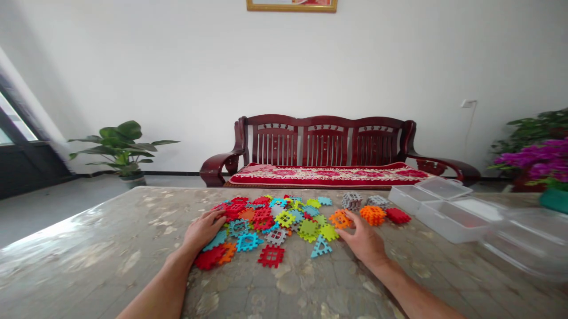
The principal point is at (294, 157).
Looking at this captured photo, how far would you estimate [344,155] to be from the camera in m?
1.422

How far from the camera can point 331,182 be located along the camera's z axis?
0.948 m

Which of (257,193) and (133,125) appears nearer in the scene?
(257,193)

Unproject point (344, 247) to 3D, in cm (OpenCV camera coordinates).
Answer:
(12.9, 31.0, 36.1)

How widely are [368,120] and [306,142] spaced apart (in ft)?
2.207

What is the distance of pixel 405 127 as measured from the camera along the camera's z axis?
1.371m

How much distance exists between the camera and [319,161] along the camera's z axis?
142.6cm

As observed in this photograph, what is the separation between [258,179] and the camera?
977 mm

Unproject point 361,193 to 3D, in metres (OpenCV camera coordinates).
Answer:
(0.299, 0.216, 0.626)

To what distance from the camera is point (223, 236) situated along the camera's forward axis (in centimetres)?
36.3

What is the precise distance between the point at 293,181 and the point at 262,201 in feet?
1.454

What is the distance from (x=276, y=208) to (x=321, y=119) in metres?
1.194

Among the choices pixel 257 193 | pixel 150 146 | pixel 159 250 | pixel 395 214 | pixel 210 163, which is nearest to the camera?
pixel 159 250

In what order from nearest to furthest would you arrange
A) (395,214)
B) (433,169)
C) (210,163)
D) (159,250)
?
(159,250)
(395,214)
(210,163)
(433,169)

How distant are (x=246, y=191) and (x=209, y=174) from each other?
0.404 metres

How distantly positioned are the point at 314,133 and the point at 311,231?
1.169m

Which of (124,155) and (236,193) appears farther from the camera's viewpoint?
(124,155)

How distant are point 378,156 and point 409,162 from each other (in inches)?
11.62

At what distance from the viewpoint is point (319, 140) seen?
1.404 m

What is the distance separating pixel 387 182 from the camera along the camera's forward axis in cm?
97.5

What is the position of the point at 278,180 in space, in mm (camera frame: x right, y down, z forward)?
(-113, 211, 961)

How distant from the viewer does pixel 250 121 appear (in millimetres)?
1378

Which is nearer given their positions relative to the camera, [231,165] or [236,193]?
[236,193]
